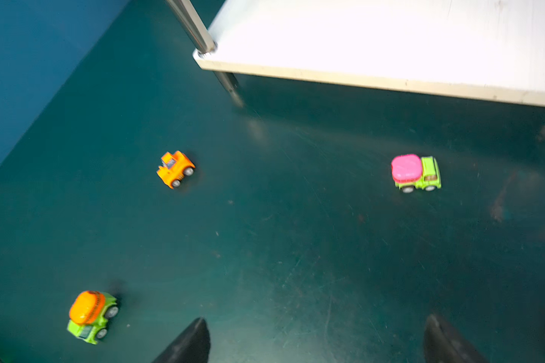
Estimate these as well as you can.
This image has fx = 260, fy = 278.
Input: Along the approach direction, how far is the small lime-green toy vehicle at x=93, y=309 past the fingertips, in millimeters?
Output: roughly 133 millimeters
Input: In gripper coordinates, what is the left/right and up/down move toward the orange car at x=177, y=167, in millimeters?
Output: 175 millimeters to the left, 50 millimeters down
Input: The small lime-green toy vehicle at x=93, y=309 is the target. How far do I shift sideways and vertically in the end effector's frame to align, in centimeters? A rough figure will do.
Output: 23 centimeters to the left, 15 centimeters down
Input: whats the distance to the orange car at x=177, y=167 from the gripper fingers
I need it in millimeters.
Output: roughly 316 millimeters
